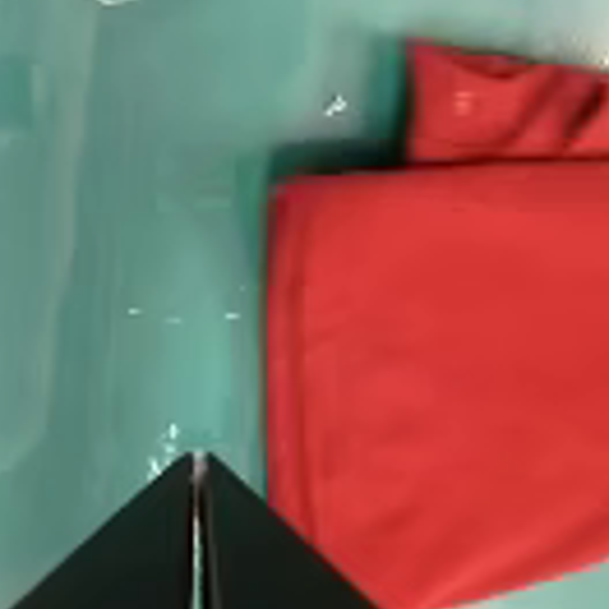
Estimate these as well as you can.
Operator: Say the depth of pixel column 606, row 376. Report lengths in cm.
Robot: about 41.9 centimeters
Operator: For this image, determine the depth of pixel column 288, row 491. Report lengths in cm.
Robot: about 38.8 centimeters
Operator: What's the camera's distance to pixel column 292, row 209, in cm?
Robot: about 35.6 centimeters
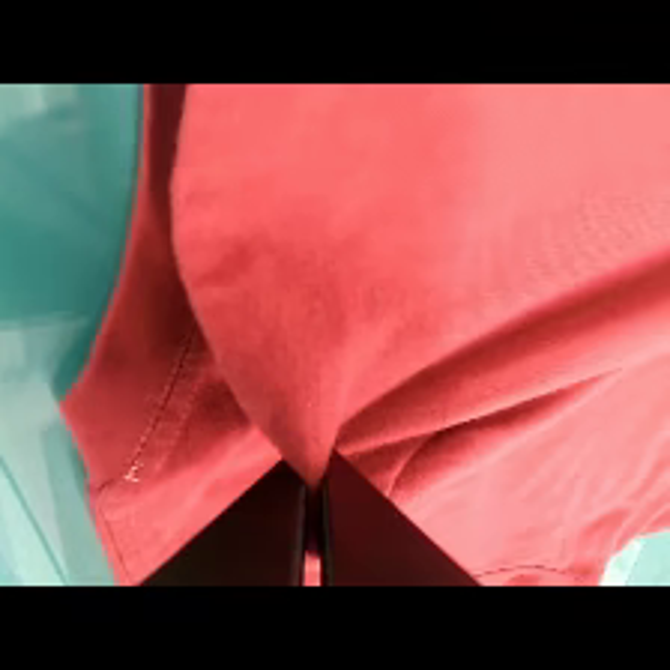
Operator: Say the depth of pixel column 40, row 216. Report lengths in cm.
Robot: about 15.1 centimeters
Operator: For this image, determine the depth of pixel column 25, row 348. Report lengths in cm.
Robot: about 16.7 centimeters
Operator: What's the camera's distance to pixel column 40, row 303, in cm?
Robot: about 16.2 centimeters
